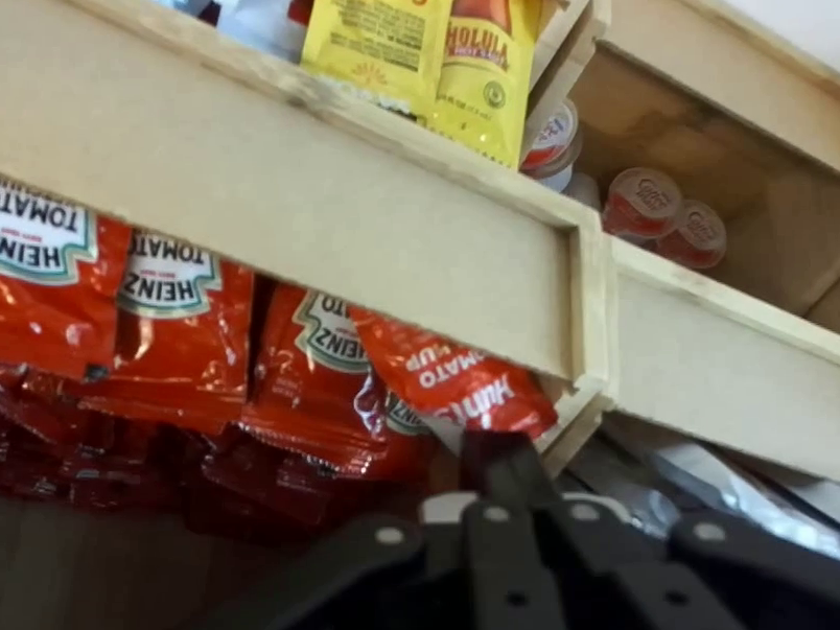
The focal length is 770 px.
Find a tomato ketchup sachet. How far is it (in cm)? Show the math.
Pixel: (457, 385)
Opposite edges: (435, 415), (462, 345)
Size in the image = √((462 − 435)² + (415 − 345)²) = 75 px
True size ≈ 1.7 cm
Depth = focal length × true size / size in the image = 770 × 1.7 / 75 = 17.5 cm
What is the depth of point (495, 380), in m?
0.173
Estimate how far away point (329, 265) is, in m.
0.155
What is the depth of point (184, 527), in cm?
27.8
